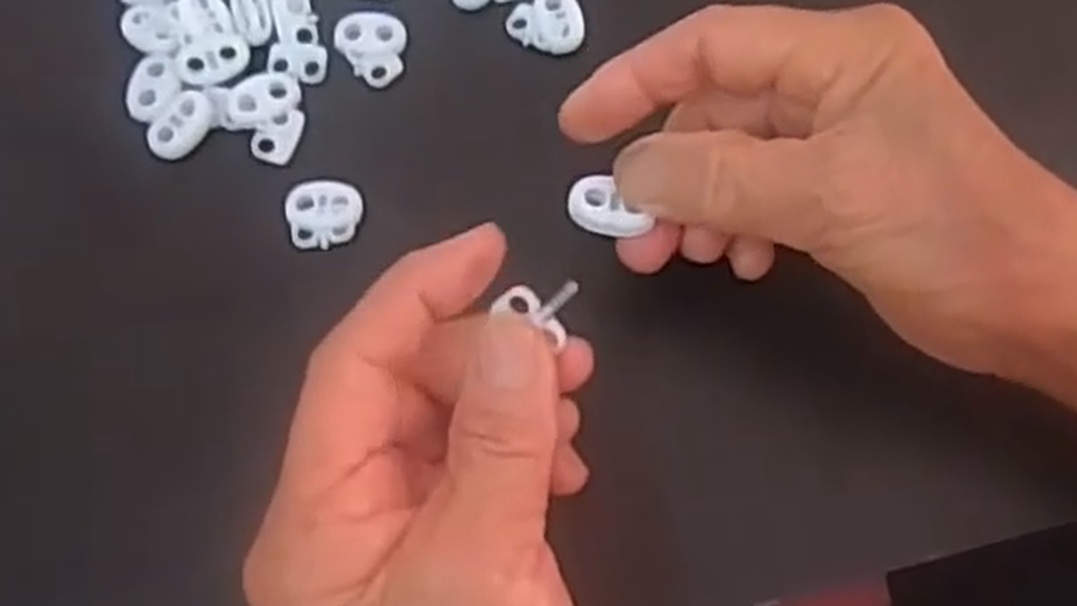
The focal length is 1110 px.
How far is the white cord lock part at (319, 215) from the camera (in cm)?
32.9
